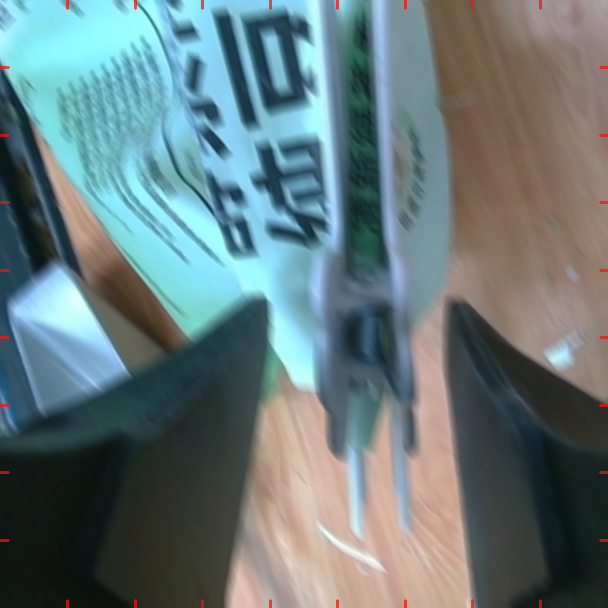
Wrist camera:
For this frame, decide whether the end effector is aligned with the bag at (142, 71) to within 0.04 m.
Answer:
Nope
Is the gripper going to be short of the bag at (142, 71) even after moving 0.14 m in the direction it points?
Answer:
Nope
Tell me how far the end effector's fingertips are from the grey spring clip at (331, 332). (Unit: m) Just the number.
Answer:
0.019
